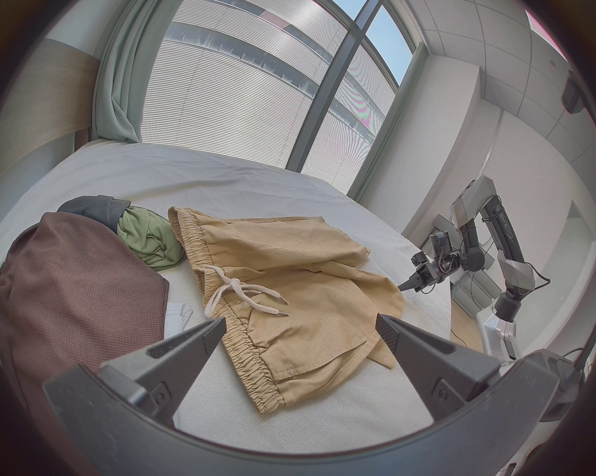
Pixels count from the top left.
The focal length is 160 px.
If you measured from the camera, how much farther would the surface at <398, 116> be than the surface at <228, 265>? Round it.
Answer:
~130 cm
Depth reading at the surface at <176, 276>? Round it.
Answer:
~20 cm
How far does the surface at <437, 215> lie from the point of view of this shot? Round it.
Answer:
~170 cm
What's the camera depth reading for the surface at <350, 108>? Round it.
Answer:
~132 cm
